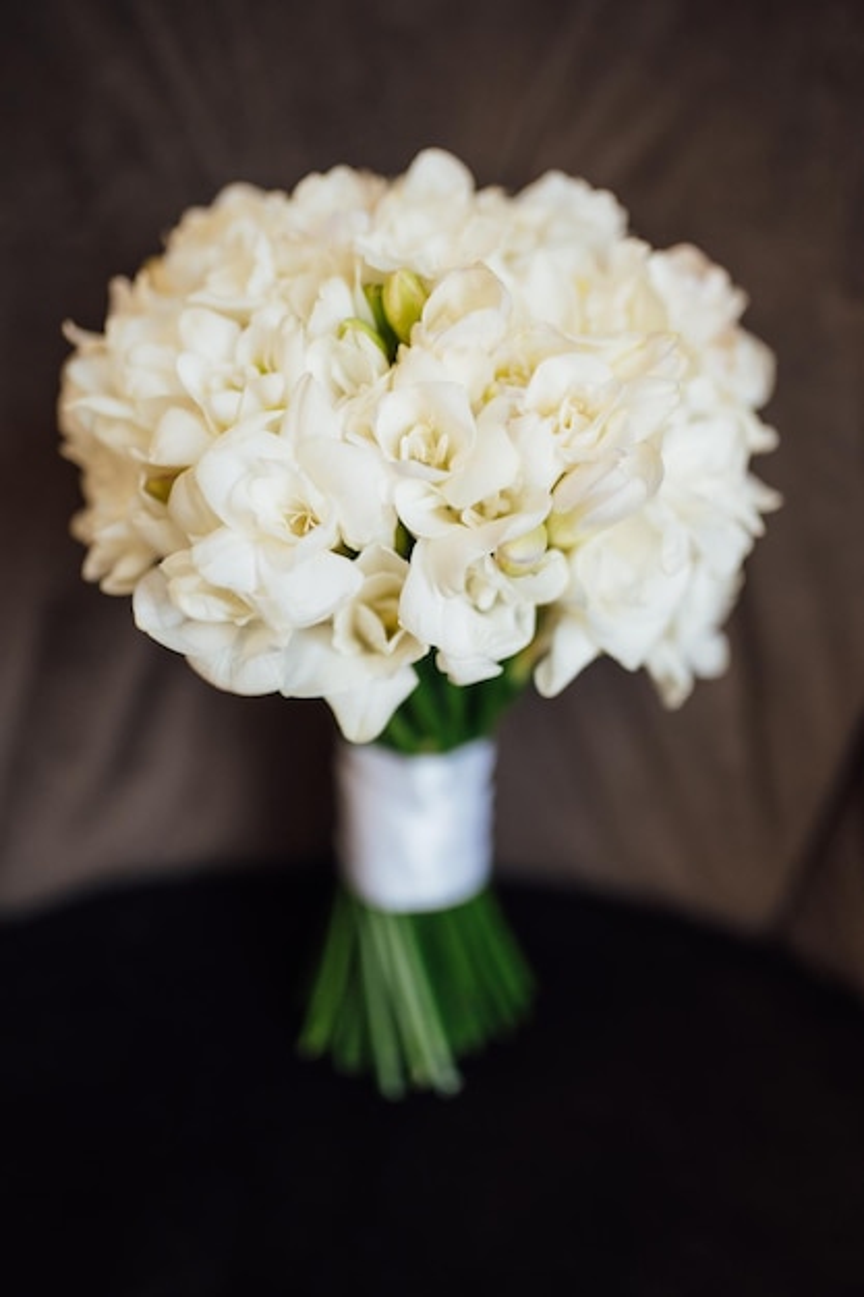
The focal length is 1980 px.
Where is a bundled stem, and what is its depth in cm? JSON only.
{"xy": [423, 956], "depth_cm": 60.6}
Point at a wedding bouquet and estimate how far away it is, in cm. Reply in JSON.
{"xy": [417, 514], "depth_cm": 48.7}
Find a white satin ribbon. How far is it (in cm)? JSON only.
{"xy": [415, 825], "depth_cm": 58.9}
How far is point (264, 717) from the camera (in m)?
0.680
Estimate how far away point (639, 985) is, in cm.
65.8
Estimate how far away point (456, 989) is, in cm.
61.5
